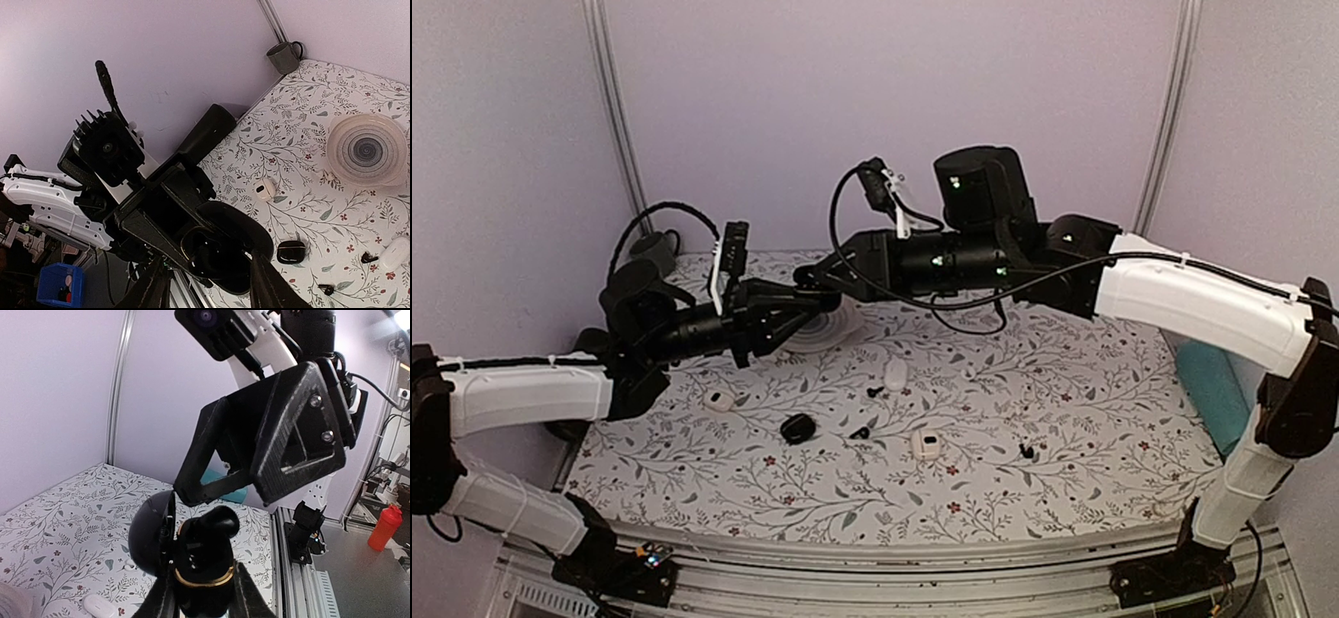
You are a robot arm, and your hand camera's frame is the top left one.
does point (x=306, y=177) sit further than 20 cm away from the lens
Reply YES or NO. YES.
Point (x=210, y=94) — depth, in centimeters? Approx. 67 cm.
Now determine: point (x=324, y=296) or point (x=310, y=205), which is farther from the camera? Point (x=310, y=205).
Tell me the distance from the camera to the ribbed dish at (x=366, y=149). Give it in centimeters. Approx. 37 cm.
